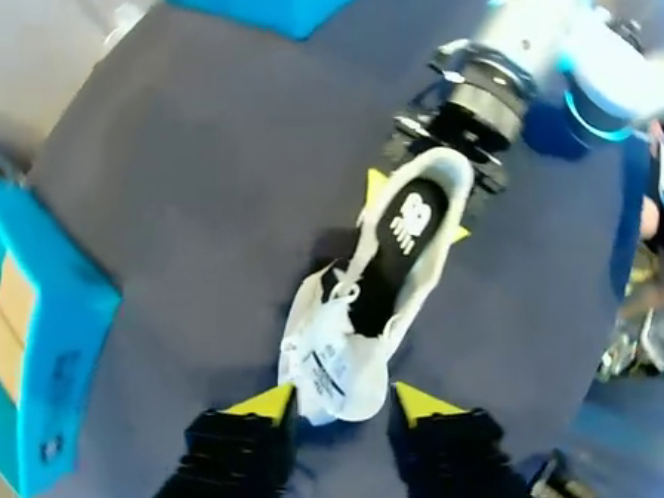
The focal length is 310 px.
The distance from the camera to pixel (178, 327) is 325 millimeters.
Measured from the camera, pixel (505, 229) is 350 millimeters away.
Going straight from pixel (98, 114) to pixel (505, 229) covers 612 millimeters.
